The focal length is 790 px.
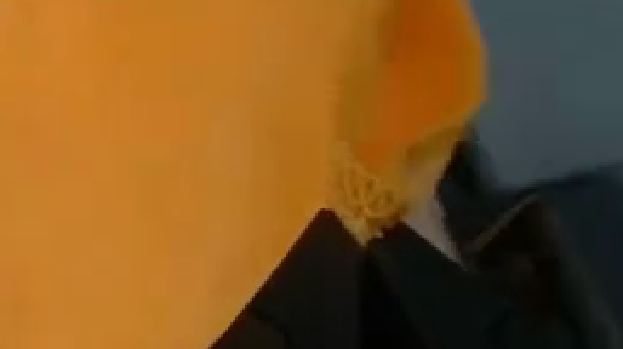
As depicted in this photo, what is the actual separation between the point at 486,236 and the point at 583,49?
118.0 cm

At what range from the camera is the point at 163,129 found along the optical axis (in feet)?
0.781

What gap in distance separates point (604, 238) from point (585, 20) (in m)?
1.250

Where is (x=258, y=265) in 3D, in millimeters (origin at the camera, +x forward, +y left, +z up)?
(221, 15, -25)

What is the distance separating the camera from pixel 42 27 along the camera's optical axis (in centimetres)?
25.1

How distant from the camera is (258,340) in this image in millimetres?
68

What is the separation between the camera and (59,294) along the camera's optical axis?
216 mm

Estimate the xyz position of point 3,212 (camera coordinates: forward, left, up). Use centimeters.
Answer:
(22.5, 8.9, -1.1)

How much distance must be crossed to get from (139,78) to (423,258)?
0.174m

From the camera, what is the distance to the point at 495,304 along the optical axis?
0.256 ft

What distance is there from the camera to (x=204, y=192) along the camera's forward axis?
0.754 ft

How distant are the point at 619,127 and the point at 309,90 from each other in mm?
1100

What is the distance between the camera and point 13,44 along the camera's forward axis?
0.814 ft

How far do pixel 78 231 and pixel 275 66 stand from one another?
76 mm

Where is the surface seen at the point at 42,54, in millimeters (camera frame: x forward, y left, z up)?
(247, 86, 38)

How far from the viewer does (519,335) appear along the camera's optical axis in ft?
0.233

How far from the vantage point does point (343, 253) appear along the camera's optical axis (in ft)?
0.295

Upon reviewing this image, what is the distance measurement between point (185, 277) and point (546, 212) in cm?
9.9
